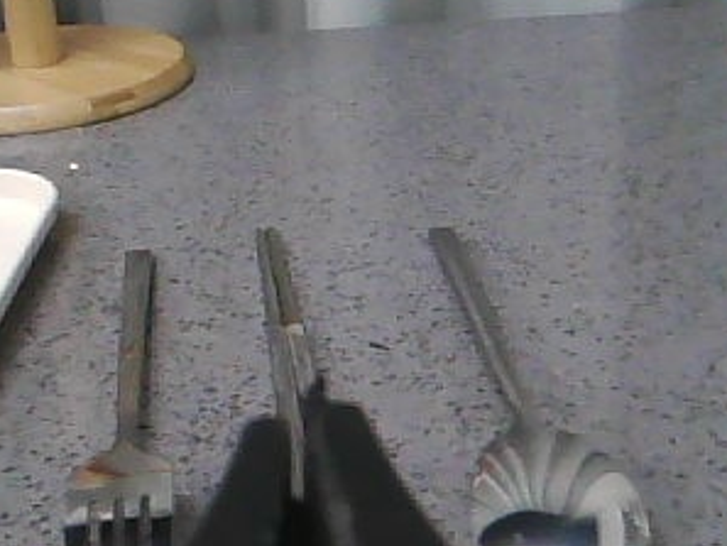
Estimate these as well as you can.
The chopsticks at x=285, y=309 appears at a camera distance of 14.3 in.
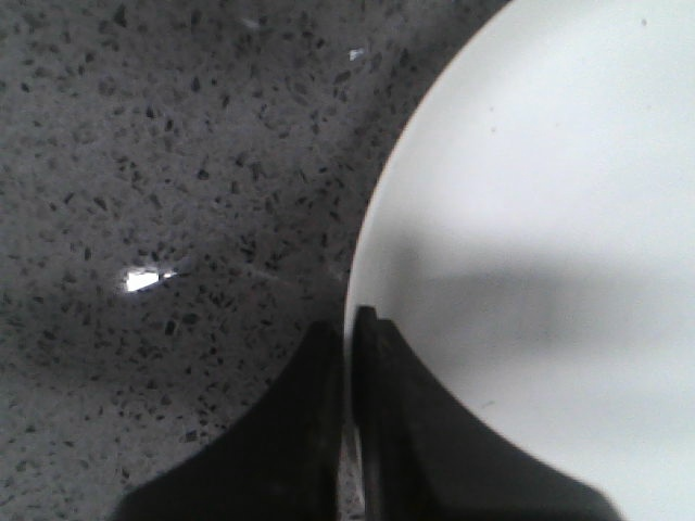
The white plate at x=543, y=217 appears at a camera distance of 5.2 in.
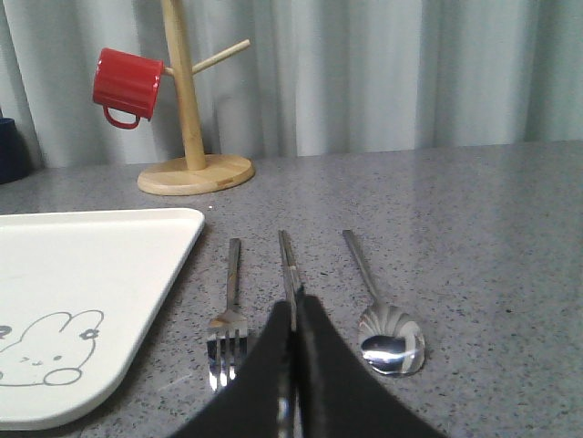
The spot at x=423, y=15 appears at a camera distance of 23.1 in.
